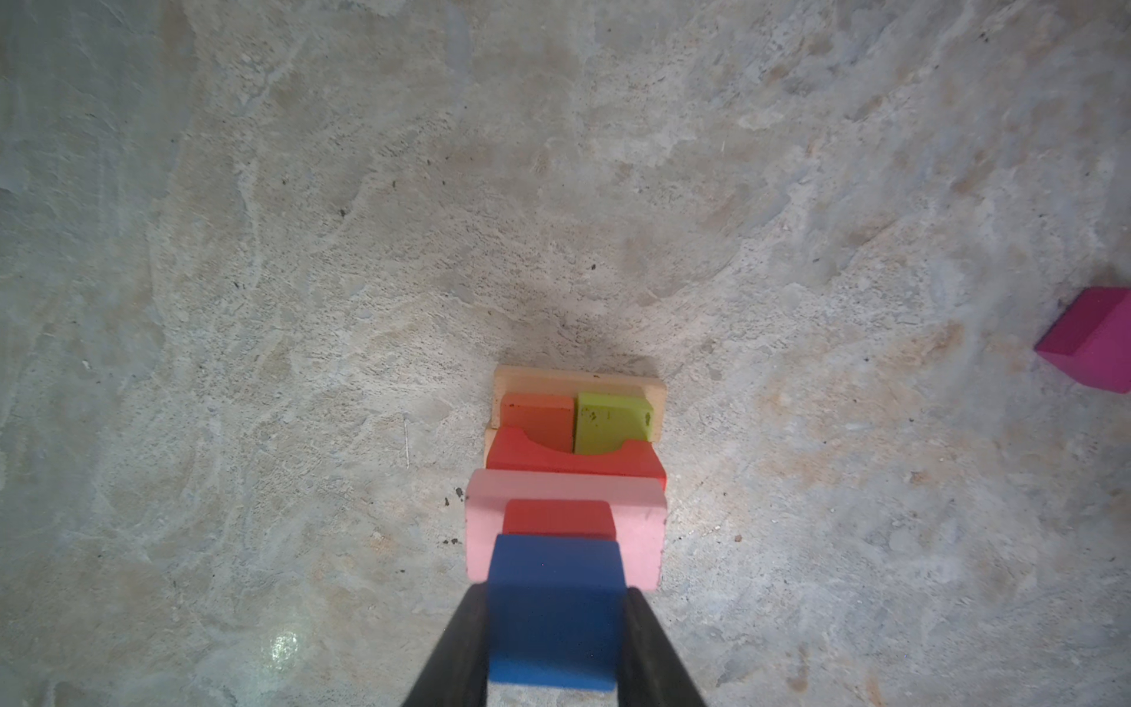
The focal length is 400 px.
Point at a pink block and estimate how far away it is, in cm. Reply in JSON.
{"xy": [634, 496], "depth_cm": 11.6}
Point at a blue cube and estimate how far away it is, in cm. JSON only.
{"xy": [555, 580], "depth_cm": 8.1}
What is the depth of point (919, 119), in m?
0.156
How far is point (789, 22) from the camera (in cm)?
15.0
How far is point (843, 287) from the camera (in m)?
0.171
